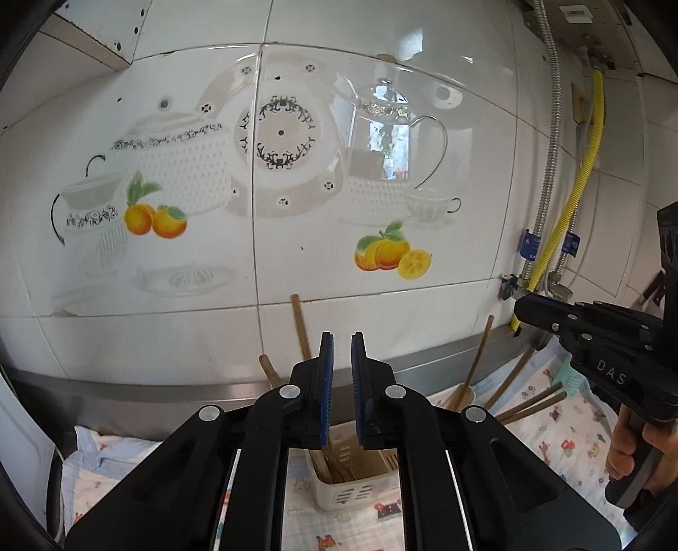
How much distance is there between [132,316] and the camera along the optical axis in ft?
0.681

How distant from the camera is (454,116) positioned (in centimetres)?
23.2

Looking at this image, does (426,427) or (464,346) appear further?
(464,346)

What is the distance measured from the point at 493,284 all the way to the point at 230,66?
439mm

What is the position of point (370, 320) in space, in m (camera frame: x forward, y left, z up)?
(0.308, -0.033, -0.055)

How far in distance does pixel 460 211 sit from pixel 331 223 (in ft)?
0.530

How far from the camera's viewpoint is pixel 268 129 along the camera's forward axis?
0.187 meters

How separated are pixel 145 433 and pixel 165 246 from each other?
0.284m

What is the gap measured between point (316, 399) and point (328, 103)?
0.222 m

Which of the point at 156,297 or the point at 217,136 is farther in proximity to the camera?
the point at 156,297

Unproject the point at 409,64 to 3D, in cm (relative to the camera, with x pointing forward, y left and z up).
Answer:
(19.3, -6.8, 21.1)

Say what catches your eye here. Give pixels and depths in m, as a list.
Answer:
- white holder (360, 491): 0.189 m

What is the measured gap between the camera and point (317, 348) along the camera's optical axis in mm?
300

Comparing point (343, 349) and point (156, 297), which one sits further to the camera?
point (343, 349)

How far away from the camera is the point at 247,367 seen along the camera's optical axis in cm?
28.1

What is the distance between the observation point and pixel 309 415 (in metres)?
0.072

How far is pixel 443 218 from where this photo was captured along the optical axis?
282 millimetres

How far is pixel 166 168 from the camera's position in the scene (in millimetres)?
170
